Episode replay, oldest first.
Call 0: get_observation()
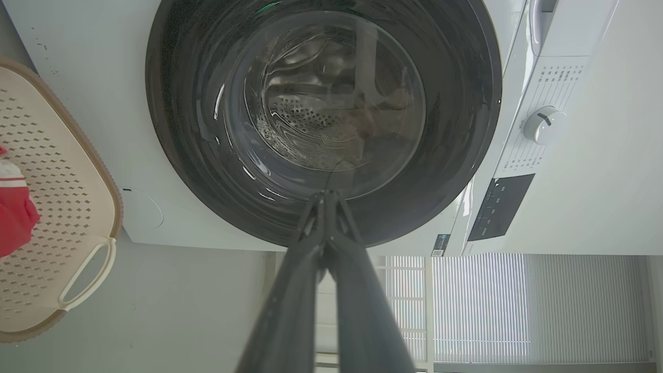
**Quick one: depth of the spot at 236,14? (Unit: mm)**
Approximately 340 millimeters

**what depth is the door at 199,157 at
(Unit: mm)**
Approximately 441 millimeters

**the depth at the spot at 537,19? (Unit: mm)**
Approximately 340 millimeters

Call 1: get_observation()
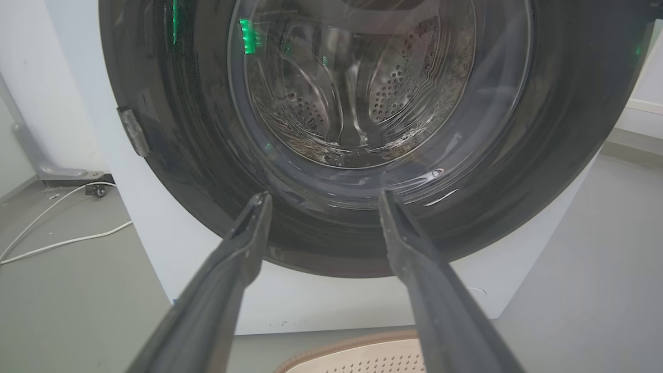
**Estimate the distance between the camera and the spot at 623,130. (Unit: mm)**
Approximately 1388 millimeters

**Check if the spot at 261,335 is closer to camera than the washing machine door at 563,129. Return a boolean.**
False

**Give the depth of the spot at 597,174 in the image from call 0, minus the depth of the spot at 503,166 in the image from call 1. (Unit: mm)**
177 millimeters

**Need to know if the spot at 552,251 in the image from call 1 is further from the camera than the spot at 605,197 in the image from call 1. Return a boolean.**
False

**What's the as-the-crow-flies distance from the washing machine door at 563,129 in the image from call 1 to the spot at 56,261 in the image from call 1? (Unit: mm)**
Approximately 1089 millimeters

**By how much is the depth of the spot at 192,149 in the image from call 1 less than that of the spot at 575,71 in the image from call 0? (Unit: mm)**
96 millimeters

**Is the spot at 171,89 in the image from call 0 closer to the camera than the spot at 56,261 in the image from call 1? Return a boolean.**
True

